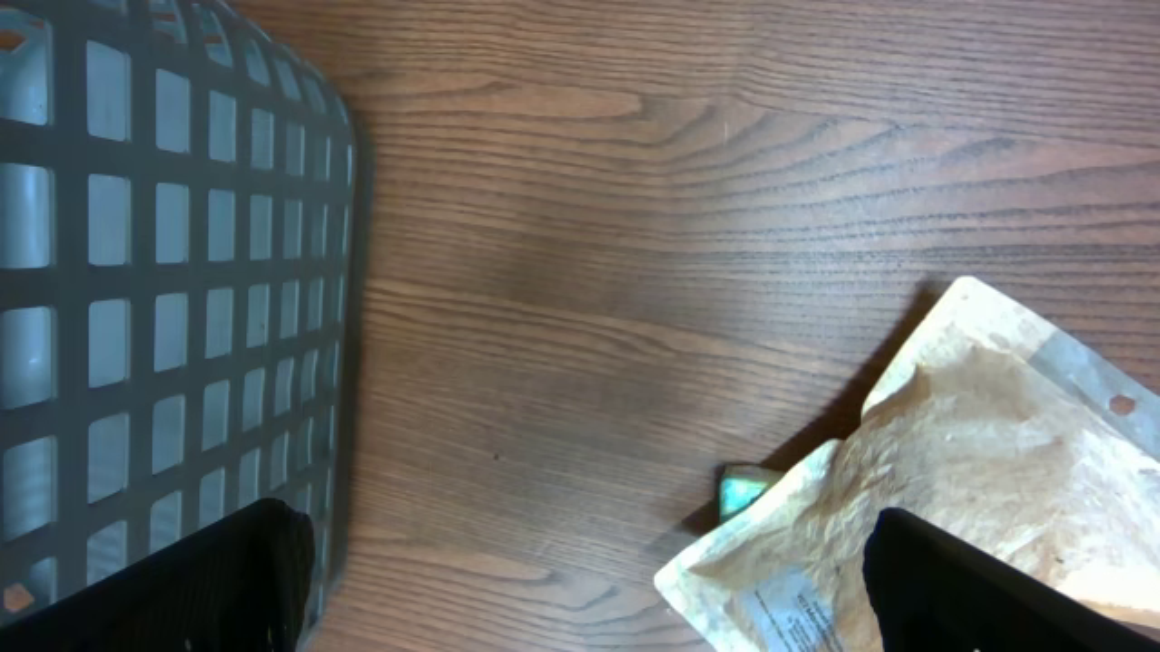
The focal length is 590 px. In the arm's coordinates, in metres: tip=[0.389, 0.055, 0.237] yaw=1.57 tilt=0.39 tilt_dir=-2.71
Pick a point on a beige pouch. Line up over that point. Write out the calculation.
Beige pouch: at (1001, 444)
Where the gripper would land: (653, 346)
Error right in the picture: about 0.145 m
Error up in the picture: about -0.025 m
Picture right, in the arm's axes = (cos(yaw), sin(yaw)) = (cos(1.57), sin(1.57)) = (0.001, 1.000)
Picture up, in the arm's axes = (-sin(yaw), cos(yaw)) = (-1.000, 0.001)
Move = error right * picture right + error up * picture up = 0.145 * (0.001, 1.000) + (-0.025) * (-1.000, 0.001) = (0.025, 0.145) m
Goal = tip + move = (0.389, 0.055) + (0.025, 0.145) = (0.414, 0.200) m
Distance to move = sqrt(0.025^2 + 0.145^2) = 0.147 m
Lined up before the move (within 0.02 m)? 0.147 >= 0.02, so no
